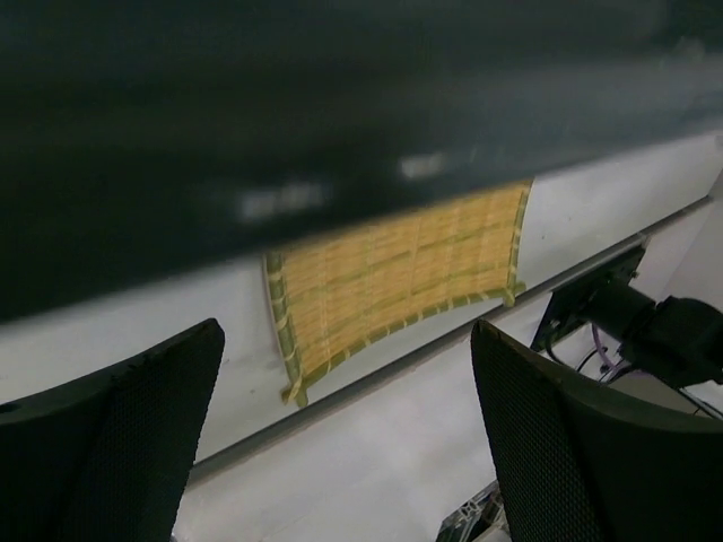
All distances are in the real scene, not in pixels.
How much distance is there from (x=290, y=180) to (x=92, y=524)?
160 mm

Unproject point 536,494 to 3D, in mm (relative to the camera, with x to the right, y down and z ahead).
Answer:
(36, 45, 91)

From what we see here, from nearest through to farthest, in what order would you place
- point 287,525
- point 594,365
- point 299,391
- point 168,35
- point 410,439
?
point 168,35, point 299,391, point 287,525, point 410,439, point 594,365

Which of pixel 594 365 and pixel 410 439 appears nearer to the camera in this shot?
pixel 410 439

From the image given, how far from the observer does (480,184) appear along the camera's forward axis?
30.0 centimetres

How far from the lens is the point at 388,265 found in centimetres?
29.0

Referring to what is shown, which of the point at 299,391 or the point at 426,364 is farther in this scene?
the point at 426,364

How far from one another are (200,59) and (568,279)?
435mm

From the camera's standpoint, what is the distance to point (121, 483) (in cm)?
8.8

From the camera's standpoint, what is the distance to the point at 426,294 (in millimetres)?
330

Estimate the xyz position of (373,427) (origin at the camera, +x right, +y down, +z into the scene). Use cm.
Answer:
(1.1, 13.8, 40.1)

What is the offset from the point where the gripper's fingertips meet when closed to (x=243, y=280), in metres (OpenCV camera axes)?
(-0.055, -0.014, 0.081)

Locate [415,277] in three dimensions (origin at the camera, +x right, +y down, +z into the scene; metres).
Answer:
(0.038, 0.002, 0.313)

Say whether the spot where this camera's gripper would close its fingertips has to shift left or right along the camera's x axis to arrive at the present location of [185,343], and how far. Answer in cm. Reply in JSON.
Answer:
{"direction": "left", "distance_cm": 4.1}

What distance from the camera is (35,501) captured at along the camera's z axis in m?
0.066

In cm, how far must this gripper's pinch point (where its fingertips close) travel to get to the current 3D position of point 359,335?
15.7

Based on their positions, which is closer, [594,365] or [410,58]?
[410,58]

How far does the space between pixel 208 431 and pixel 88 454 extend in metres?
0.223

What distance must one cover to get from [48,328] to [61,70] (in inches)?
4.10

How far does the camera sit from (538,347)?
1.739 ft

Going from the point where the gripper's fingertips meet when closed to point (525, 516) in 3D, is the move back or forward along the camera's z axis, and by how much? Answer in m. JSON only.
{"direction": "back", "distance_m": 0.053}

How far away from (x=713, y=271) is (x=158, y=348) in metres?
0.834

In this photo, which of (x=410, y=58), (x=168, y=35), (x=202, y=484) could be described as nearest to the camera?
(x=168, y=35)

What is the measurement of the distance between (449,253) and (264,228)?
0.151 meters

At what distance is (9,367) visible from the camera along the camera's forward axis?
0.183 metres

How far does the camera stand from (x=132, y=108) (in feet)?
0.512

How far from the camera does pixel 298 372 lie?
26.6 centimetres
